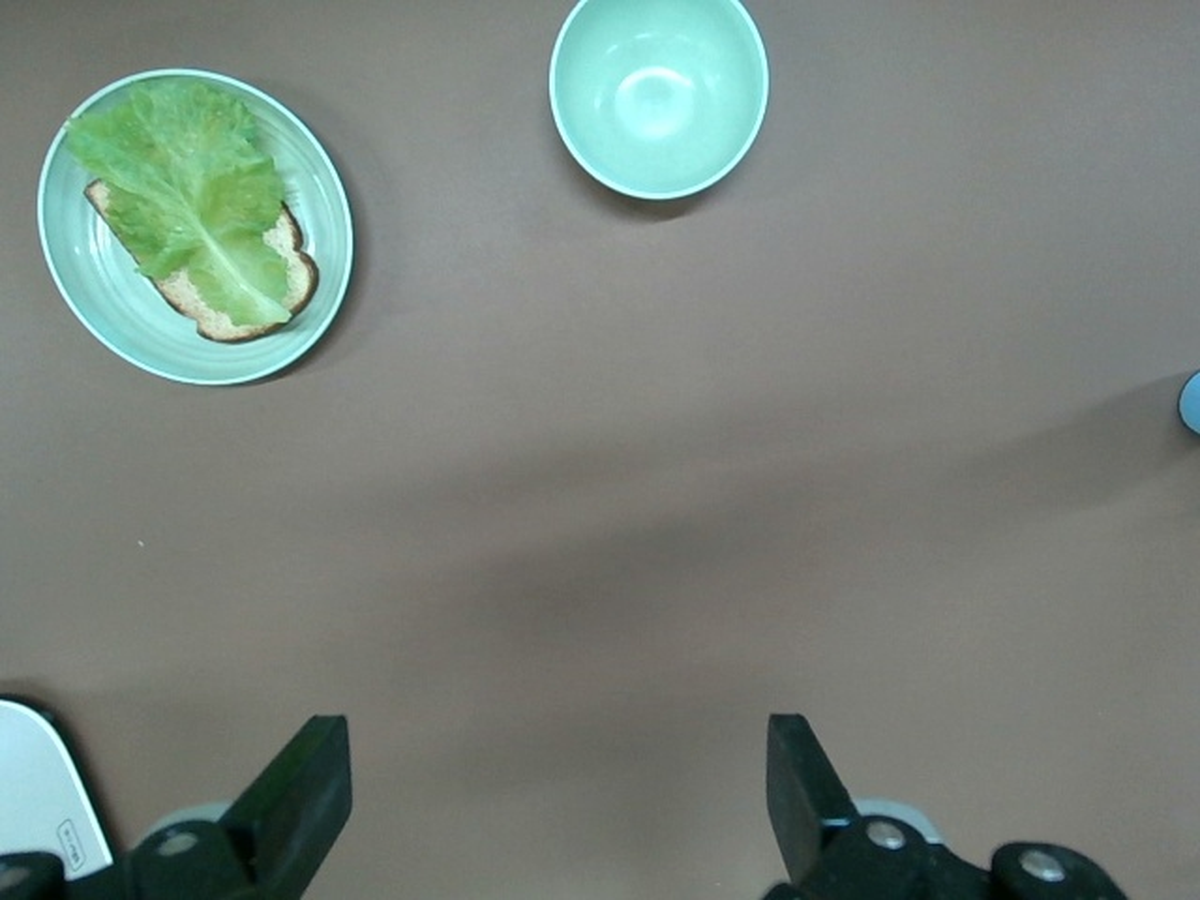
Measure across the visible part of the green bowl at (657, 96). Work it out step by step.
Actual size ≈ 13.2 cm
Edge pixels: (552, 100), (765, 100)
Size in the image = 765 − 552 = 213 px
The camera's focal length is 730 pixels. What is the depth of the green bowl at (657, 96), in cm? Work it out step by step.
Depth = focal length × actual size / size in the image = 730 × 13.2 / 213 = 45.2 cm
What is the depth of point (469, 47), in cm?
48.2
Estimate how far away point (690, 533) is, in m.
0.55
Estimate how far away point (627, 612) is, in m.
0.56
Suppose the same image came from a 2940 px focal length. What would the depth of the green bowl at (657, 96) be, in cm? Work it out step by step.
Depth = focal length × actual size / size in the image = 2940 × 13.2 / 213 = 182.2 cm
